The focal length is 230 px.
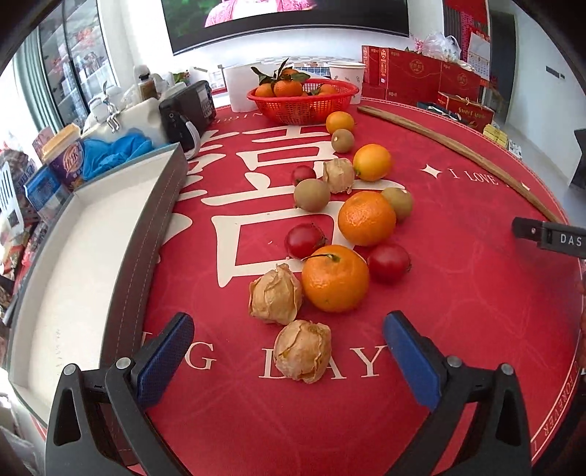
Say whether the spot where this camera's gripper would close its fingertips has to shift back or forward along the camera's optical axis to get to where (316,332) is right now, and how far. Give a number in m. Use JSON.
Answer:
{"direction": "back", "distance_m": 0.035}

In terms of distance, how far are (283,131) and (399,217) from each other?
0.21 metres

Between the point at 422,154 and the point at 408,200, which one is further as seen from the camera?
the point at 422,154

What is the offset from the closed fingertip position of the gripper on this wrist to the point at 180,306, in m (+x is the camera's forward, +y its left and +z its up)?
(0.002, 0.070, -0.002)

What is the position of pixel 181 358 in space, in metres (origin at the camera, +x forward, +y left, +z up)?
(0.089, 0.050, -0.051)

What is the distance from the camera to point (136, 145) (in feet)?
0.80

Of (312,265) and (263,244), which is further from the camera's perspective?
(263,244)

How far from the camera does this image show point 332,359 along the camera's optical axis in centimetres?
10.4

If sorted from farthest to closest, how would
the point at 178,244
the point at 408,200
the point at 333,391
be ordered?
1. the point at 178,244
2. the point at 408,200
3. the point at 333,391

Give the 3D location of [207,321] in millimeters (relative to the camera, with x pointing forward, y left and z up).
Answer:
(125, 48, -43)

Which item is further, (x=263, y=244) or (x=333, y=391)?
(x=263, y=244)

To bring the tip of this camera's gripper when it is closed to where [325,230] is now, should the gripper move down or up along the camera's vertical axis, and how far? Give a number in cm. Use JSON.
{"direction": "up", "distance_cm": 4.9}

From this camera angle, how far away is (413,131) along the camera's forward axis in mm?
262

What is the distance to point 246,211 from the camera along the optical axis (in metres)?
0.18

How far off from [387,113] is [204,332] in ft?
1.25

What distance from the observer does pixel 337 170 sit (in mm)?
166

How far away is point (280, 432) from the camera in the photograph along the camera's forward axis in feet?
0.27

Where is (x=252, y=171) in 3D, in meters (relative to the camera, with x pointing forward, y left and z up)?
(0.218, 0.035, 0.080)

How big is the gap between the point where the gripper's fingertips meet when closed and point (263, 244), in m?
0.05

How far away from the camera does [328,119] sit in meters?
0.23

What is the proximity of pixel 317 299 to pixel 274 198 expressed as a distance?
107 mm

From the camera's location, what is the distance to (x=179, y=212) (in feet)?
0.64

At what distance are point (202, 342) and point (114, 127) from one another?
327mm

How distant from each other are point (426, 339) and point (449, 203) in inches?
5.87

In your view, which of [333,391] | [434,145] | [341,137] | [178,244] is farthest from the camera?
[434,145]

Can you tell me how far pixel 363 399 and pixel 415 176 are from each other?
0.20 meters

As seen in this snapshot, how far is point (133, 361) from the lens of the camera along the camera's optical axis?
2.50 inches
